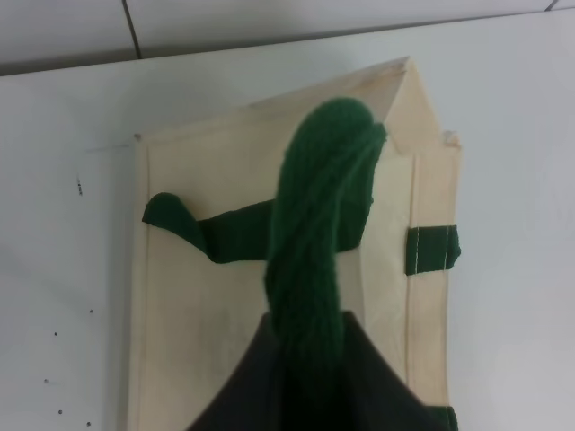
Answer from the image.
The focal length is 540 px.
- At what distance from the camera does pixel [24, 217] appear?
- about 45.4 centimetres
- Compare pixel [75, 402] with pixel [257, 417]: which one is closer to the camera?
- pixel [257, 417]
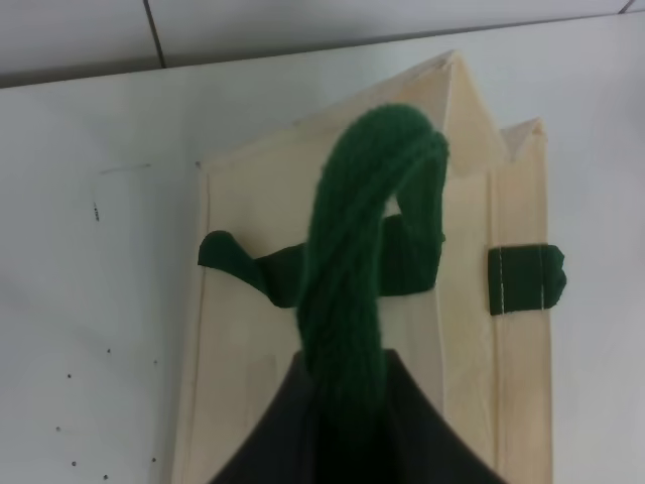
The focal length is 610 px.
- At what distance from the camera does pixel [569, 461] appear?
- about 46.1 centimetres
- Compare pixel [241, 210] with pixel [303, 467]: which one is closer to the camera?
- pixel [303, 467]
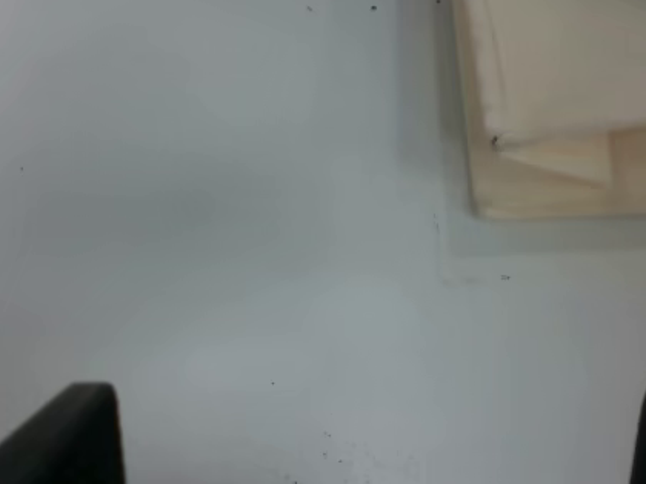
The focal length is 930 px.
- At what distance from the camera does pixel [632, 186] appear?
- about 40.8 centimetres
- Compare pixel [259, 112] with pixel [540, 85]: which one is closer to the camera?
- pixel [540, 85]
